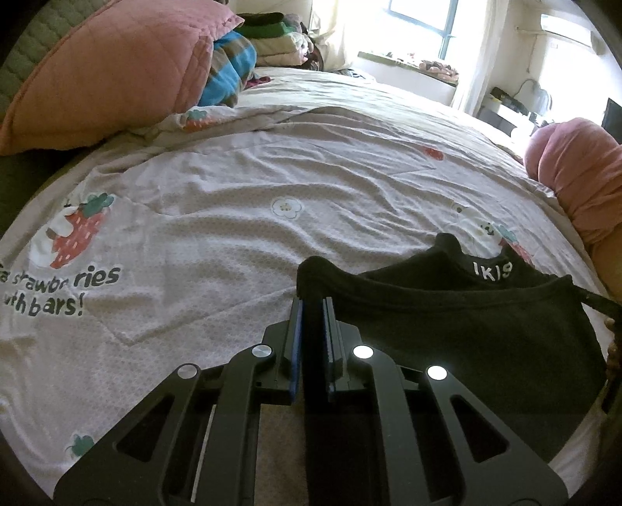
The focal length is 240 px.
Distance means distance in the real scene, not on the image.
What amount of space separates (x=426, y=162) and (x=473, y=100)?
2715 millimetres

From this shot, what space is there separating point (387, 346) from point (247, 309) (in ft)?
0.325

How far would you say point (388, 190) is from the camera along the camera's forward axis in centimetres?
29.5

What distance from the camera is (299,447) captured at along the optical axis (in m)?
0.106

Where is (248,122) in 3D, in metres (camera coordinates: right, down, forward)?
(-0.102, -0.209, 0.351)

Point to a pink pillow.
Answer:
[109,67]

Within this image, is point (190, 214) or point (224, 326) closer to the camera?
point (224, 326)

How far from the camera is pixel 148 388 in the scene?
109 millimetres

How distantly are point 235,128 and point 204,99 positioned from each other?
3.62 inches

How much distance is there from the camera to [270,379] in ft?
0.216

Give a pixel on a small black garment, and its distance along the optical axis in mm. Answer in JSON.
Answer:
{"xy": [466, 330], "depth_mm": 145}

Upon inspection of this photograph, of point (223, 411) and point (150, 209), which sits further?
point (150, 209)

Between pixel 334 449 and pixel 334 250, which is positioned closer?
pixel 334 449

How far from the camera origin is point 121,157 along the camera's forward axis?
0.868 feet

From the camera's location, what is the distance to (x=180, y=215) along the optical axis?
0.210 meters

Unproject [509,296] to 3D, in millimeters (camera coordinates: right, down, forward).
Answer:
(205, 49, 181)

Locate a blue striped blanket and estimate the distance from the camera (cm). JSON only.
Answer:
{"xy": [226, 71], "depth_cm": 37.9}

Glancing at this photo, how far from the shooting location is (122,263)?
16.5 cm

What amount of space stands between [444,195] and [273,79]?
83.4 cm

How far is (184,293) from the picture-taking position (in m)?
0.161

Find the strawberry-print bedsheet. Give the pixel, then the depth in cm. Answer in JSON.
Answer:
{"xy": [234, 218], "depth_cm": 21.6}
